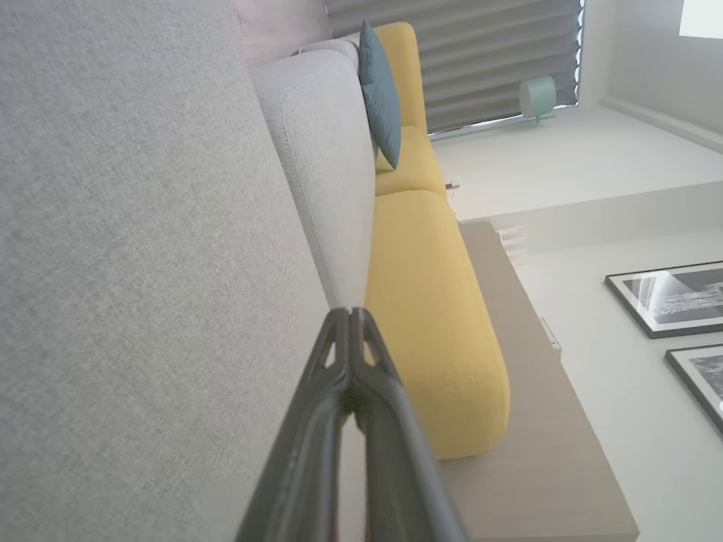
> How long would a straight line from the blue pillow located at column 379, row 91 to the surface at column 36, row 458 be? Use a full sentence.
The segment joining the blue pillow located at column 379, row 91 and the surface at column 36, row 458 has a length of 1686 mm.
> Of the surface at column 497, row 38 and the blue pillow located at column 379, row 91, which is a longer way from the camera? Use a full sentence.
Of the surface at column 497, row 38 and the blue pillow located at column 379, row 91, the one farther from the camera is the surface at column 497, row 38.
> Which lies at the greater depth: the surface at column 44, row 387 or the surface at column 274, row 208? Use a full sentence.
Of the two, the surface at column 44, row 387 and the surface at column 274, row 208, the farther is the surface at column 274, row 208.
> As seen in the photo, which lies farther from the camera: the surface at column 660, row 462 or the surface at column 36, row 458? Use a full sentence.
From the camera's viewpoint, the farther of the surface at column 660, row 462 and the surface at column 36, row 458 is the surface at column 660, row 462.
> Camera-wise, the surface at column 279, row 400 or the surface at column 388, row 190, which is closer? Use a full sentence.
Comparing how far the surface at column 279, row 400 and the surface at column 388, row 190 are from the camera, the nearer is the surface at column 279, row 400.
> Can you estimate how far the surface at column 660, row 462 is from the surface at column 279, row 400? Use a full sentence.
Measured point to point, the surface at column 279, row 400 and the surface at column 660, row 462 are 1320 mm apart.
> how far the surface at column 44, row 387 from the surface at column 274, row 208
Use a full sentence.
The Euclidean distance from the surface at column 44, row 387 to the surface at column 274, row 208 measures 251 mm.
